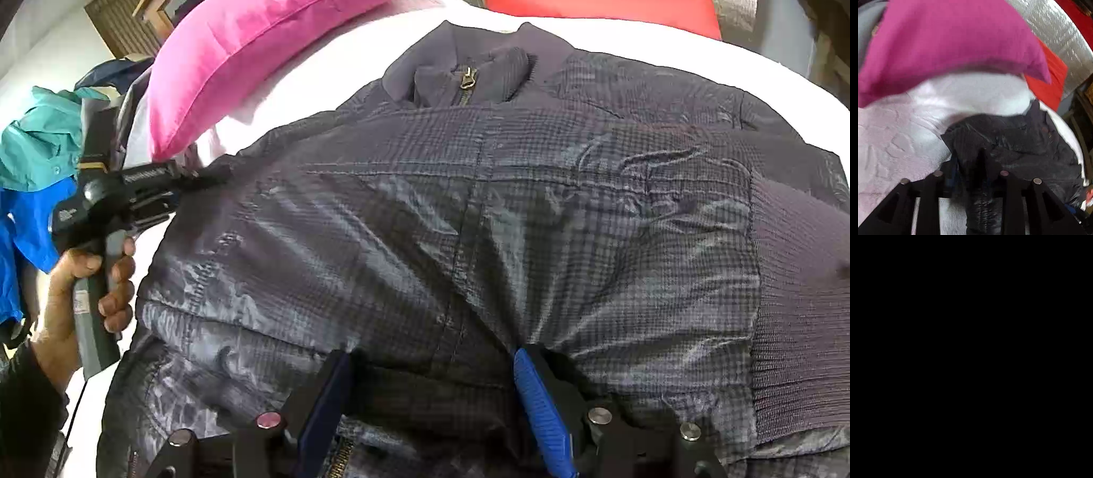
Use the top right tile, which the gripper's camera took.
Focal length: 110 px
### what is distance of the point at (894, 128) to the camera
approximately 0.129 m

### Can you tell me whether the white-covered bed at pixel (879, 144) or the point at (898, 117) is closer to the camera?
the white-covered bed at pixel (879, 144)

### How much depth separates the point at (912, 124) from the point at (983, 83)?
approximately 0.083 m

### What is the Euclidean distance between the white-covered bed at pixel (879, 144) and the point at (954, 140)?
approximately 0.106 m

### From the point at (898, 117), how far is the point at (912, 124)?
approximately 0.027 m

